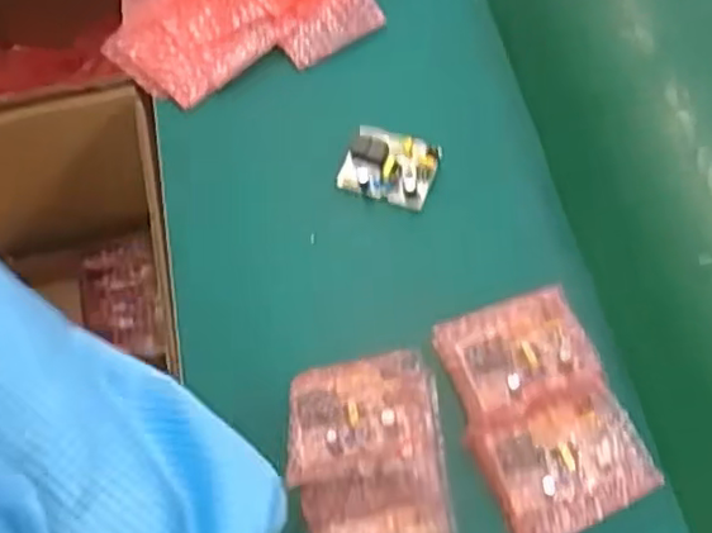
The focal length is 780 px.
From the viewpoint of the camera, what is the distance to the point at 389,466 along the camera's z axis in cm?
58.5

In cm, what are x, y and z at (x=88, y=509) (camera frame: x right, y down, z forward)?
(-12.5, 11.3, 37.7)

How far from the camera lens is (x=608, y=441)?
54.1 cm

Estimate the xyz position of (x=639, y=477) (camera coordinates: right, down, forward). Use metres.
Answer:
(0.192, 0.143, 0.528)

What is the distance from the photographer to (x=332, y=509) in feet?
1.888

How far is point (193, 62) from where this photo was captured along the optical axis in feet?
2.508

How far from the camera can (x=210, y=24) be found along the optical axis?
77.3cm

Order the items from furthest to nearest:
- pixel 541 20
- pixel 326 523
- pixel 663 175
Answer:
pixel 541 20 > pixel 663 175 > pixel 326 523

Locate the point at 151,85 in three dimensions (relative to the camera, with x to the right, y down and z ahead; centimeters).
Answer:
(-20.2, -18.0, 77.2)

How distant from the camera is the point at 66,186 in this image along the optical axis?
866 mm

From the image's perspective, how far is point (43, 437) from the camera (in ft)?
1.239

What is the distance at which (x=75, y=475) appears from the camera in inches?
14.95

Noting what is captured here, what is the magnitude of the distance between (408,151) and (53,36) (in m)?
1.060

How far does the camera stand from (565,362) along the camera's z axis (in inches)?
22.51

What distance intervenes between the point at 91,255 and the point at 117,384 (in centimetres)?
54.7

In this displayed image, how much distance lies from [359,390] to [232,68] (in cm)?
36.5

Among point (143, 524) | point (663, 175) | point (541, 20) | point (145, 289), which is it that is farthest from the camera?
point (145, 289)

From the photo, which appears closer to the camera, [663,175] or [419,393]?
[419,393]

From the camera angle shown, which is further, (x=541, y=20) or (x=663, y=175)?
(x=541, y=20)

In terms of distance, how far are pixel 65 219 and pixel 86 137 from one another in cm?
13.9

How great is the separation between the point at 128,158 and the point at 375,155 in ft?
0.951

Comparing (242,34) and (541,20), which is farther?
(541,20)

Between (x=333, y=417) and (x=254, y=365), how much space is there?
460mm
